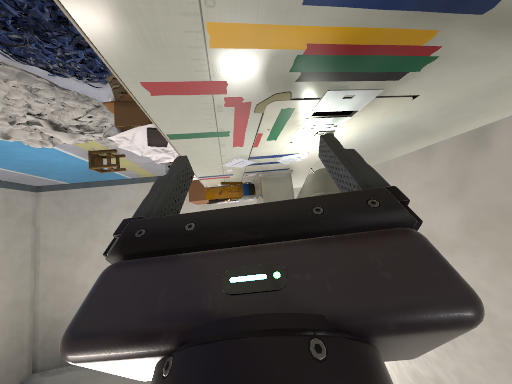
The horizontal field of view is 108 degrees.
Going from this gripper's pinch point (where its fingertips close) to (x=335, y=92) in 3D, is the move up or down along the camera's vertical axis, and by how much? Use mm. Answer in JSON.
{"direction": "up", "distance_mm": 68}

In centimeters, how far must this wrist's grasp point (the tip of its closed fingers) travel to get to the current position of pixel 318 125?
14.3

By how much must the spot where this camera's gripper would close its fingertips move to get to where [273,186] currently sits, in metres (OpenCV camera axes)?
(0.049, 0.016, 0.345)

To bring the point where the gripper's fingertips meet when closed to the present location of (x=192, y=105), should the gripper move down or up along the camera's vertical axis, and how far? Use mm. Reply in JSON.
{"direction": "up", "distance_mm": 53}

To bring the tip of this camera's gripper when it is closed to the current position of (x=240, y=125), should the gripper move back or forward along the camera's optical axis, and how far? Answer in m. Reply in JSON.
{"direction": "forward", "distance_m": 0.071}

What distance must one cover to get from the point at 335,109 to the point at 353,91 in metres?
0.032

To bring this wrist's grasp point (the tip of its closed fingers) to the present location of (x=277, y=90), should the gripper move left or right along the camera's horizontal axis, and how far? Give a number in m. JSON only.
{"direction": "right", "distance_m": 0.022}

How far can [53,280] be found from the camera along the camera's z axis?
2.826 m

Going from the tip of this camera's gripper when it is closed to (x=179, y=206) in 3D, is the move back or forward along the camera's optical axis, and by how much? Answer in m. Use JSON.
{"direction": "back", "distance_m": 0.030}

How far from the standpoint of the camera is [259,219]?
0.237 feet

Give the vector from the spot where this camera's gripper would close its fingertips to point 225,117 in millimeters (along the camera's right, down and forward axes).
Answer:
(-32, -53, 49)

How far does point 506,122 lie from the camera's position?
58.3 cm

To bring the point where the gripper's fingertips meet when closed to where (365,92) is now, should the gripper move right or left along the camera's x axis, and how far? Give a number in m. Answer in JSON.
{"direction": "right", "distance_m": 0.115}

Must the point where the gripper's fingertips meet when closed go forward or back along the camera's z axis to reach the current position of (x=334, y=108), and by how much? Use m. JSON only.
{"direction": "forward", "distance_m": 0.056}

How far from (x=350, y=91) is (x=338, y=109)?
33 millimetres

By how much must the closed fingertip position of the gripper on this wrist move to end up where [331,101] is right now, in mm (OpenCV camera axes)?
(84, -67, 41)

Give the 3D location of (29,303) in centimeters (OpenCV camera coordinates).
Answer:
(-327.4, 161.2, 269.8)

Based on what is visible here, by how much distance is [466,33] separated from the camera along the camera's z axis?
0.137 meters

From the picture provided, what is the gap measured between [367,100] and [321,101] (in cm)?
5.6

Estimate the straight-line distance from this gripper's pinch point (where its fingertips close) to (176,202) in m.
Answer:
0.073
